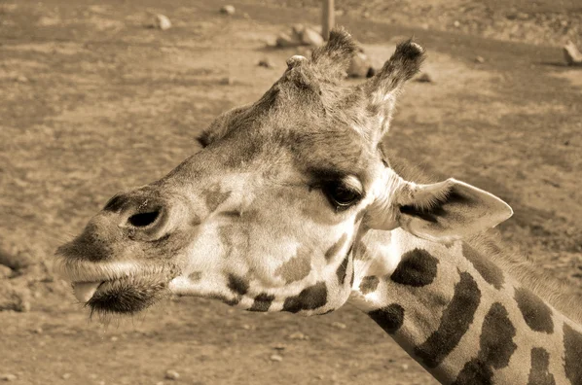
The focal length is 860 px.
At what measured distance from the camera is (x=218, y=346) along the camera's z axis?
332 inches

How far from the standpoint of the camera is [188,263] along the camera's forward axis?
161 inches

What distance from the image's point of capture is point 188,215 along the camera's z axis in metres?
4.07

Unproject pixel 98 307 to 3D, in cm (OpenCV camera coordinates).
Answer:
(-89, 53, 397)

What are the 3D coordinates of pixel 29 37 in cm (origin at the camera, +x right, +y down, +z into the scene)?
(-632, -376, 2088)

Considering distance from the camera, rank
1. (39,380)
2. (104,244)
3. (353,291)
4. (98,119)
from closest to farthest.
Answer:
(104,244) → (353,291) → (39,380) → (98,119)

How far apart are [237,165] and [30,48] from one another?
16852 millimetres

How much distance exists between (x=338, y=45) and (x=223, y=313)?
4.70 metres

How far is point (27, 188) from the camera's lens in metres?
11.9

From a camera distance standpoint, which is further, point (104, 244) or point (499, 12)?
point (499, 12)

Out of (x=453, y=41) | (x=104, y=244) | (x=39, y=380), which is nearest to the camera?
(x=104, y=244)

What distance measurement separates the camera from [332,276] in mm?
4422

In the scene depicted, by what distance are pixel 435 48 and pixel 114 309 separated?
18.6 m

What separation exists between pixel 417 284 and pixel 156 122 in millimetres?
11119

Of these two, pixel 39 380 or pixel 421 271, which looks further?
pixel 39 380

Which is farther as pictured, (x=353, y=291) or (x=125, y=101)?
(x=125, y=101)

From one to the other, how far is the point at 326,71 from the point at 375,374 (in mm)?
4075

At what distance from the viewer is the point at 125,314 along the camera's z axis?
4015mm

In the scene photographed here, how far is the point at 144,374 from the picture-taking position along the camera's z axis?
7929 millimetres

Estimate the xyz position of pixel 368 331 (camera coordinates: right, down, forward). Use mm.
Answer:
(782, 1401, 8718)

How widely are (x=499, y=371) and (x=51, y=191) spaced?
853cm

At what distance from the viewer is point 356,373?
7.99 meters

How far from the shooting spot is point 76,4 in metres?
24.8
